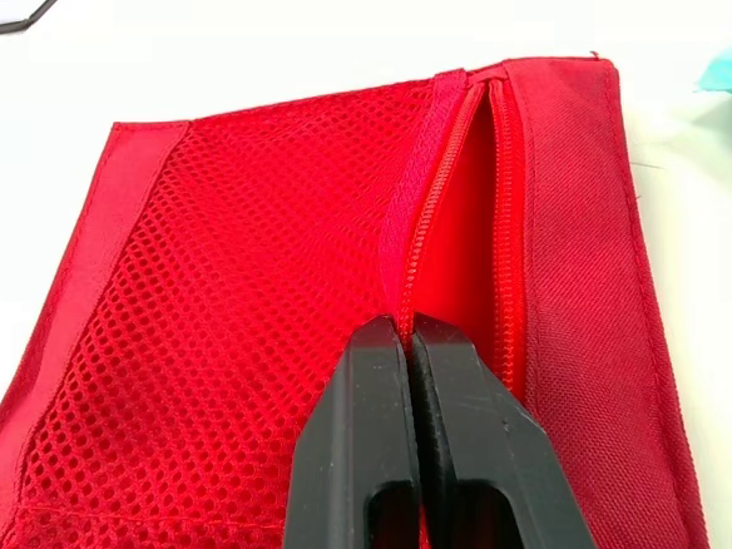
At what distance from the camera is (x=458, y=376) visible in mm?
70

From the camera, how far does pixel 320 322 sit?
0.126 m

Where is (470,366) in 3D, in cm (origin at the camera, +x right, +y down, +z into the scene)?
(1.5, 1.4, 7.3)

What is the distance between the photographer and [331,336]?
0.399 ft

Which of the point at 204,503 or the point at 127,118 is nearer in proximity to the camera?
the point at 204,503

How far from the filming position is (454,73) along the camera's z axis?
0.151 meters

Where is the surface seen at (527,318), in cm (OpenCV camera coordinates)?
(3.4, 0.9, 10.4)

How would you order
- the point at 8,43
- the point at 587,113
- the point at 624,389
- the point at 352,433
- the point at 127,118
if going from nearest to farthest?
the point at 352,433 → the point at 624,389 → the point at 587,113 → the point at 127,118 → the point at 8,43

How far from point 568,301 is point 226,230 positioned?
0.101 meters

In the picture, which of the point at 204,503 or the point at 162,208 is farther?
the point at 162,208

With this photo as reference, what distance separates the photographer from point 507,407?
65 mm

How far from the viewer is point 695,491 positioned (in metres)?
0.092

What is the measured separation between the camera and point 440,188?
0.114 m

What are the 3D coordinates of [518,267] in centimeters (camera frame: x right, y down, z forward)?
(3.3, -0.1, 10.8)

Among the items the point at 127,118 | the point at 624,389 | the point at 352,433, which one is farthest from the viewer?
the point at 127,118

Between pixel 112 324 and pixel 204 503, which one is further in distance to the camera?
pixel 112 324

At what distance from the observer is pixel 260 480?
109mm

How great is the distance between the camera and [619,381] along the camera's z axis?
0.102m

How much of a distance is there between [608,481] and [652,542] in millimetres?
12

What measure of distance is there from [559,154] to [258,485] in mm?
107

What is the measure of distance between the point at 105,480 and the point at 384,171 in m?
0.111
